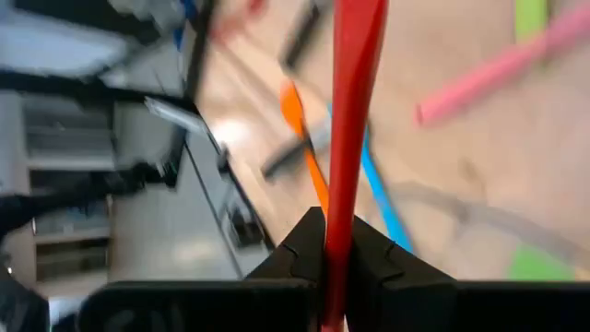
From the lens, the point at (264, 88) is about 19.2 inches away.
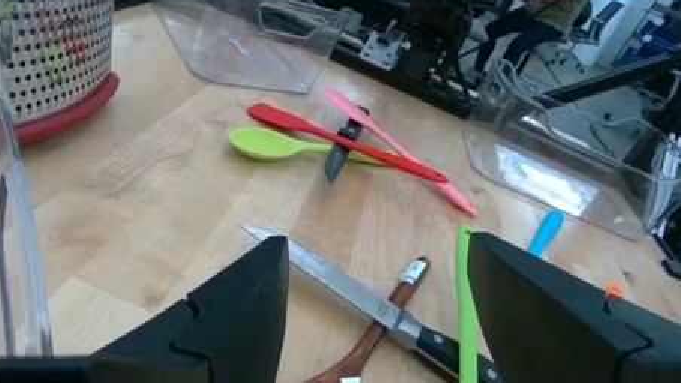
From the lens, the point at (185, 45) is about 20.2 inches away.
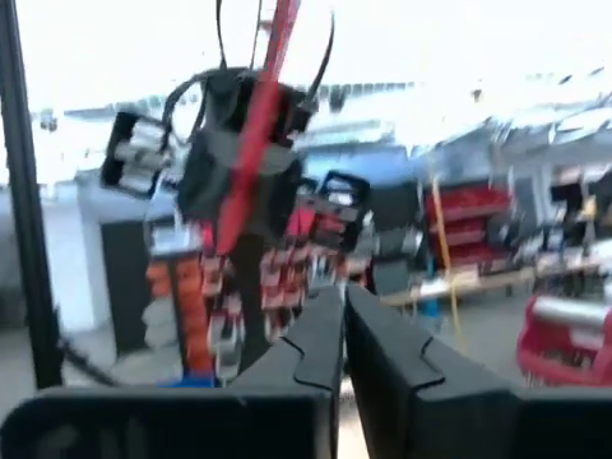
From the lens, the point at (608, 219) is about 197.1 inches away.
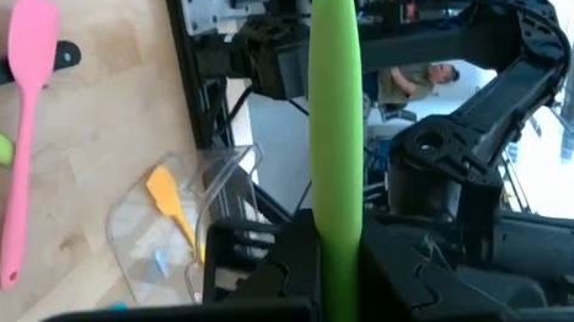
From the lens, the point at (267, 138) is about 124.3 inches away.
